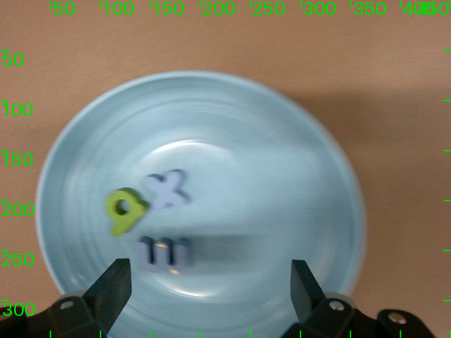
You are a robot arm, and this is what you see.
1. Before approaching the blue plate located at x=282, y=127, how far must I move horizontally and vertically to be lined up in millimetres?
42 mm to the right and 88 mm up
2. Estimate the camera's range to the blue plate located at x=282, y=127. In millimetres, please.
158 mm
